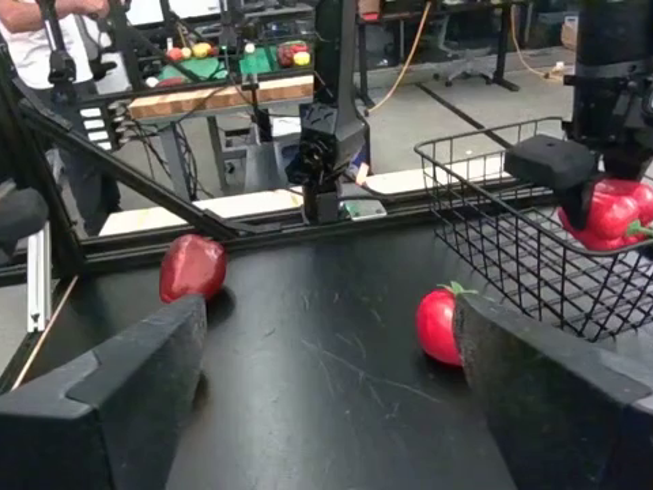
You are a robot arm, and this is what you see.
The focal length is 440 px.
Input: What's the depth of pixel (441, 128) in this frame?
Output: 3118mm.
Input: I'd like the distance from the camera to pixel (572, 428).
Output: It's roughly 71mm from the lens.
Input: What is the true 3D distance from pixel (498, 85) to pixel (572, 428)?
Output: Best guess: 4374mm.
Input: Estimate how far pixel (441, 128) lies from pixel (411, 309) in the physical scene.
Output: Roughly 2865mm in a straight line.
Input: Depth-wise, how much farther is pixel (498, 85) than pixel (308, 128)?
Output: Looks like 3389mm.
